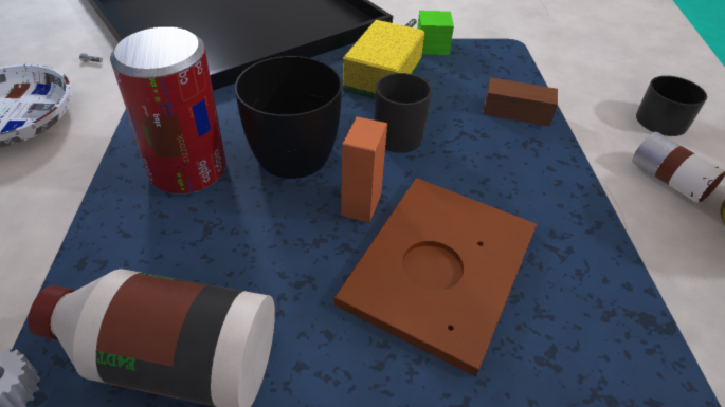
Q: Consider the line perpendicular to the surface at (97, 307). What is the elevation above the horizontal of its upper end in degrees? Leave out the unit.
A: 76
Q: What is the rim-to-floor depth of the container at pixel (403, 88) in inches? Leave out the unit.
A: 2
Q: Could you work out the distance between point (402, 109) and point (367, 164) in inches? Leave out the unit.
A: 4
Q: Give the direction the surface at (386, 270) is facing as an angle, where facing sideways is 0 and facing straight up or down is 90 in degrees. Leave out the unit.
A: 90
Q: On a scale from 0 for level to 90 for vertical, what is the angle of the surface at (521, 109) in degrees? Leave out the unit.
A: 90
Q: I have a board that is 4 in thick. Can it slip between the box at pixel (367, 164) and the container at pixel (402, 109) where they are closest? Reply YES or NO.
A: NO
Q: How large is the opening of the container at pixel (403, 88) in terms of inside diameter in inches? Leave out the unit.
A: 2
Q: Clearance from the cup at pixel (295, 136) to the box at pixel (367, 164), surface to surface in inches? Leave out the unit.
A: 1
